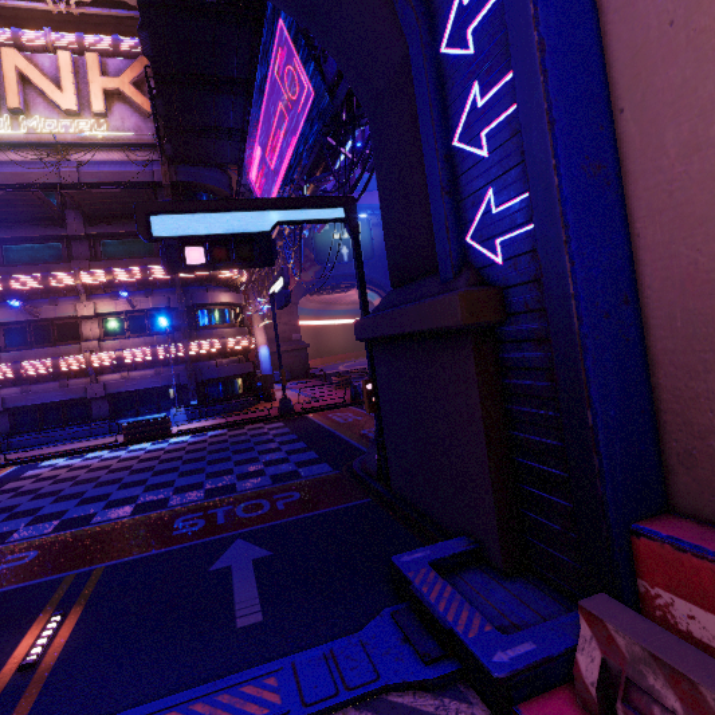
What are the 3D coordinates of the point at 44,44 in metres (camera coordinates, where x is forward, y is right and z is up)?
(22.72, -17.72, 17.74)

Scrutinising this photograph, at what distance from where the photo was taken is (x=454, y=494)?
279 inches

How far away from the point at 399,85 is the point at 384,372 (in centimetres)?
551

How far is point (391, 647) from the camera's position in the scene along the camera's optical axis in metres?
5.16

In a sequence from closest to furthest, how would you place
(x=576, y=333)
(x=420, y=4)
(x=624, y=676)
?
1. (x=624, y=676)
2. (x=576, y=333)
3. (x=420, y=4)

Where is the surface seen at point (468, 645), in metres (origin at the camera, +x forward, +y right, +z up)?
(4.57, 1.12, -2.92)

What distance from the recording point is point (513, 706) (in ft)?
13.7

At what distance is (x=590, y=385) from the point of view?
14.8ft

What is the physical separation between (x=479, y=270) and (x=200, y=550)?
733 centimetres

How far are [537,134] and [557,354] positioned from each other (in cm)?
237

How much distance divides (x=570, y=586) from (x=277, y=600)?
4.01 meters

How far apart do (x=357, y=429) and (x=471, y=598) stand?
1239 centimetres

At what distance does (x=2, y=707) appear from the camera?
4.99 m

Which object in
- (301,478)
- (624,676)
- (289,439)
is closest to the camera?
(624,676)

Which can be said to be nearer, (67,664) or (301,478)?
(67,664)

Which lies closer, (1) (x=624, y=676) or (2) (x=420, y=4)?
(1) (x=624, y=676)

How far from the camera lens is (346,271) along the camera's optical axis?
51801 millimetres

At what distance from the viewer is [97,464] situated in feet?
57.5

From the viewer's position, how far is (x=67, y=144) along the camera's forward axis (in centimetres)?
2299

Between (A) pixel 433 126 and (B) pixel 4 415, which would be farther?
(B) pixel 4 415

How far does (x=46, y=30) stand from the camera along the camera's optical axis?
2251 cm

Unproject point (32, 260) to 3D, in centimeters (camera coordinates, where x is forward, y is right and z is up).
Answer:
(2372, -1874, 560)

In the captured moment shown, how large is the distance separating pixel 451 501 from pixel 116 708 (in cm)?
506
